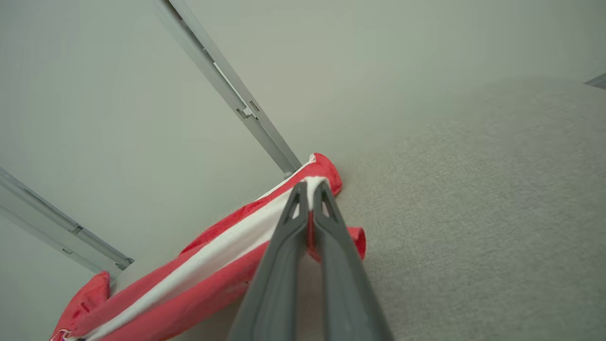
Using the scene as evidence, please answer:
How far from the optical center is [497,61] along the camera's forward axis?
1.897 ft

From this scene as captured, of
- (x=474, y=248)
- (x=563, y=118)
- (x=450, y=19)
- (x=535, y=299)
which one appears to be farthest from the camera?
(x=450, y=19)

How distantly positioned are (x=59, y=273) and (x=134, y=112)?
0.808 metres

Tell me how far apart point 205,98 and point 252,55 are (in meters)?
0.195

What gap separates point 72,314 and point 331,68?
2.772 feet

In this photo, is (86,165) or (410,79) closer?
(410,79)

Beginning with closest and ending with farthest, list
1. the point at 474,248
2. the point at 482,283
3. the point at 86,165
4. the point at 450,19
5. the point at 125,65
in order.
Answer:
the point at 482,283 < the point at 474,248 < the point at 450,19 < the point at 125,65 < the point at 86,165

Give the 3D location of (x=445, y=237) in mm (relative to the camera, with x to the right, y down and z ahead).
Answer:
(131, 63, 214)

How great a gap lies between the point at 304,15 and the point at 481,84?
0.494 m

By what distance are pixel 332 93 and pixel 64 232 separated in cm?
129.5

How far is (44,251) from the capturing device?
912 millimetres

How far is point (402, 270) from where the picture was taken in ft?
0.700

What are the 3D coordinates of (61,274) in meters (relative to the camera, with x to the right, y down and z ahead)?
(-1.015, 0.439, 0.930)

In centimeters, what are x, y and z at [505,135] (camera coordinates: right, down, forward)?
(23.4, -4.0, 26.6)

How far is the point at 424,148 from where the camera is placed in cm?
32.0

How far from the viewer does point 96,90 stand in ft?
2.272

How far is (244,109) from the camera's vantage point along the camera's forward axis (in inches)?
27.73

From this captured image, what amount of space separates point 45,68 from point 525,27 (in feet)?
4.314

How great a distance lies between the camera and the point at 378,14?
54.2 centimetres

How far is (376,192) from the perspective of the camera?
0.306 meters

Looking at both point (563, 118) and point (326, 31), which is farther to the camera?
point (326, 31)

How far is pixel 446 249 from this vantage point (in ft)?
0.675

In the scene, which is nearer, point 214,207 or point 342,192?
point 342,192
